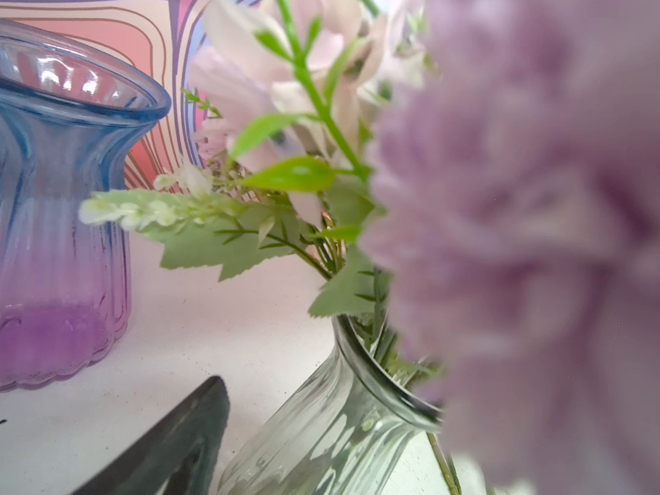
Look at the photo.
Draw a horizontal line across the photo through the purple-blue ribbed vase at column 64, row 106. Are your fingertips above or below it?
Below
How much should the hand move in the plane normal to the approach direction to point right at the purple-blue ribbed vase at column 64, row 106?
14.8 centimeters to the left, 7.0 centimeters up
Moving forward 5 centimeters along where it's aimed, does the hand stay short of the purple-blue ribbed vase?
Yep
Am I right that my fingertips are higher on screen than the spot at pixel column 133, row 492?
Yep
